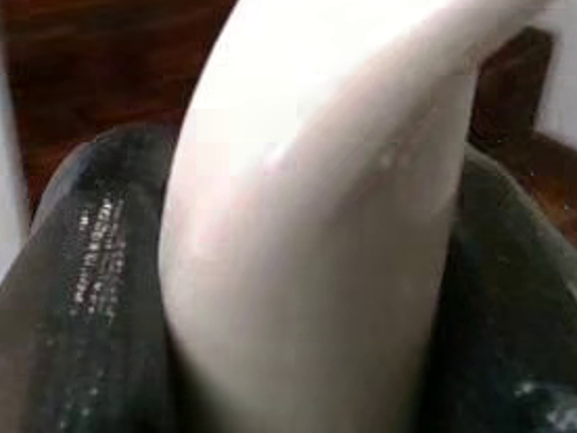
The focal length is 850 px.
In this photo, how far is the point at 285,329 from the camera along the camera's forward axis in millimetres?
59

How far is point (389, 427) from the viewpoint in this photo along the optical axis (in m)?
0.07

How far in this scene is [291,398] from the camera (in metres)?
0.06

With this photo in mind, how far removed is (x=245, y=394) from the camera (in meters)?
0.06

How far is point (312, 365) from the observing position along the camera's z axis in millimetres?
61

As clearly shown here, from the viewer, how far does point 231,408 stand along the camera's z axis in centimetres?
6.2

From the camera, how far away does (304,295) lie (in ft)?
0.19
